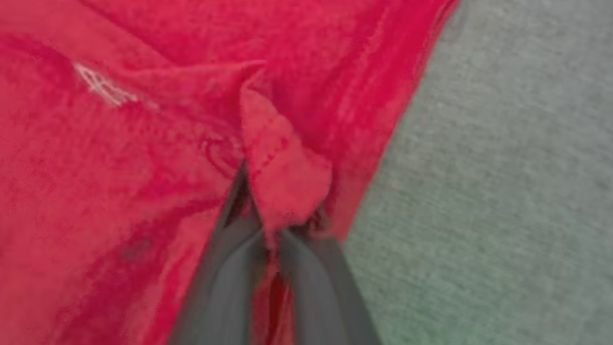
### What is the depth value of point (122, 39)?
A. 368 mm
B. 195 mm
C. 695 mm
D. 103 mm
D

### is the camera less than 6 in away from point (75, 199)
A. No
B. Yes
B

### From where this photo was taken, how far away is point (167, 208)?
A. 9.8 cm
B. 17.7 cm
A

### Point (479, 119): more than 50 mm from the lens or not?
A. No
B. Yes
B

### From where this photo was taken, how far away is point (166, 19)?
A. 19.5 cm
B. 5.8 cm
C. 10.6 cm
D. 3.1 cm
C

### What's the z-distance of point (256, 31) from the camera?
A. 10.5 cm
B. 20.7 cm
A

